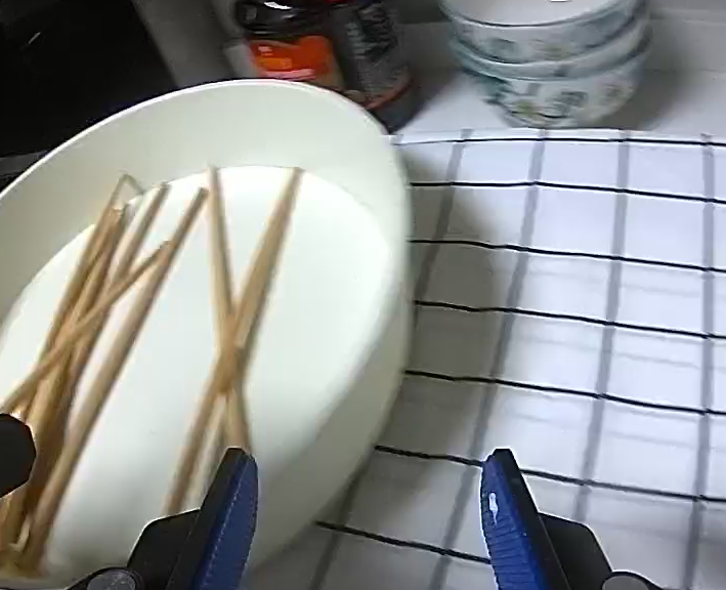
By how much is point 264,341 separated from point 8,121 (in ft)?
1.361

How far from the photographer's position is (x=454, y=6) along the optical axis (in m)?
0.317

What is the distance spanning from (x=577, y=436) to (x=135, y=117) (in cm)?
30.6

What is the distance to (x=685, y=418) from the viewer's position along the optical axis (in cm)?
23.4

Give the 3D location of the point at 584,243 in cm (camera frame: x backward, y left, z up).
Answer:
(-30.3, -11.1, 2.7)

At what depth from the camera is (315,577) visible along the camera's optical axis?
0.762ft

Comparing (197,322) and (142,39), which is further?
(142,39)

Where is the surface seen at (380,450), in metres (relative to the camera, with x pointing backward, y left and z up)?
(-0.264, -0.007, -0.066)

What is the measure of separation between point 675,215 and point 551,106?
3.51 inches

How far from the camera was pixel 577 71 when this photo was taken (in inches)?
11.82

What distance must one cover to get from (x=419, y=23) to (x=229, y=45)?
16.2 centimetres

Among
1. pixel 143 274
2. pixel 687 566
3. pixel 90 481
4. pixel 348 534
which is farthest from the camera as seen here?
pixel 143 274

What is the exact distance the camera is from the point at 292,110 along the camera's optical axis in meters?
0.329

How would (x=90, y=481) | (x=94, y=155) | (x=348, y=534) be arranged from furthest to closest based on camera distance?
(x=94, y=155)
(x=90, y=481)
(x=348, y=534)

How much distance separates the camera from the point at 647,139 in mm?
313

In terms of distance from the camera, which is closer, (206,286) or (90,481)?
(90,481)

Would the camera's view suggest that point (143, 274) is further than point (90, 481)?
Yes

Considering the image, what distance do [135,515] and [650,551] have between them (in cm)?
21.0

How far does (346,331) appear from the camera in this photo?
0.280 meters

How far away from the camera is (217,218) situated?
350 mm

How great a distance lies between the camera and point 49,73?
0.453 metres

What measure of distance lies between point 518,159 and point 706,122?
13.4cm

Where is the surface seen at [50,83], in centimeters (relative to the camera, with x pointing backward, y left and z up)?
(-46.2, 26.1, 18.0)
